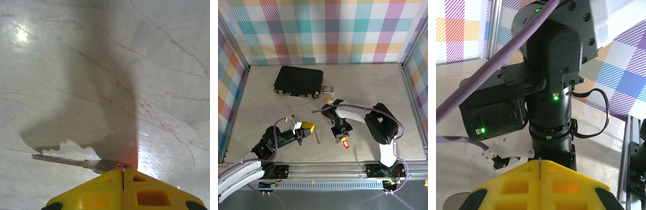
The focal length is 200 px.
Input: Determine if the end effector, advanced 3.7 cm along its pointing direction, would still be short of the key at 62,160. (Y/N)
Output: N
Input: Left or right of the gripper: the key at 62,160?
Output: left
